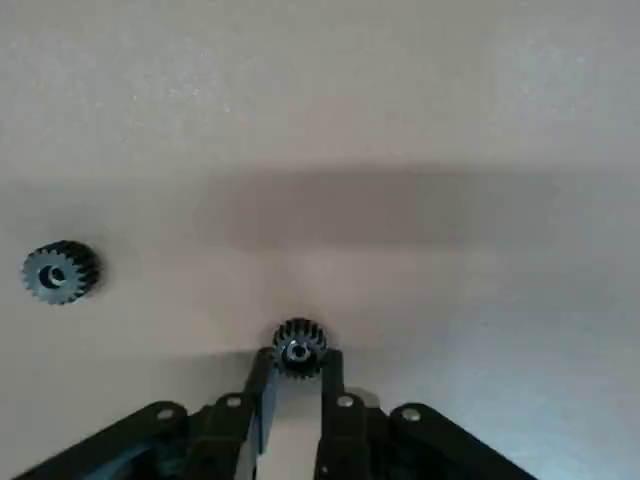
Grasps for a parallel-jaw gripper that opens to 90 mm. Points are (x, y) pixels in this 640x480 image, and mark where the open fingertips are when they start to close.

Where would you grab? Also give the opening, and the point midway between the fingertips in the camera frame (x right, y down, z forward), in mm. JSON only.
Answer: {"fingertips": [[32, 215], [102, 319]], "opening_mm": 44, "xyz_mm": [-93, 9, 141]}

